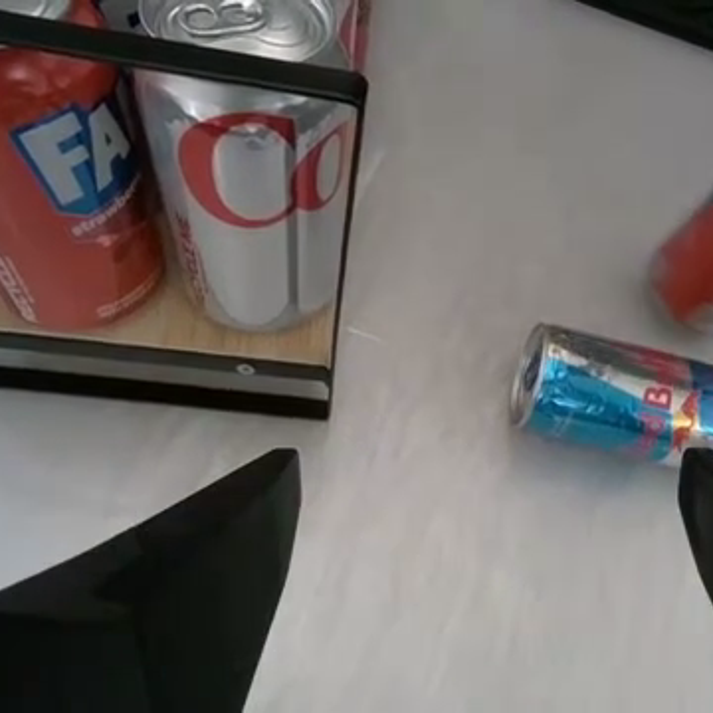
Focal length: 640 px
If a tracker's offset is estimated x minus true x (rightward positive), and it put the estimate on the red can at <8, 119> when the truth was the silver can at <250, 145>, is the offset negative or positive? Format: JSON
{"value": "negative"}
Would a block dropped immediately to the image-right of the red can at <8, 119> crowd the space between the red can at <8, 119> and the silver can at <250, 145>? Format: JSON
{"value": "yes"}
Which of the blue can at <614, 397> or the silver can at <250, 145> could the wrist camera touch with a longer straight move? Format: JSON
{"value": "the blue can"}
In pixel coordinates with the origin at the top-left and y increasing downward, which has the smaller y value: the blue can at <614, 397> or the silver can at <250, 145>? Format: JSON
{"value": "the silver can"}
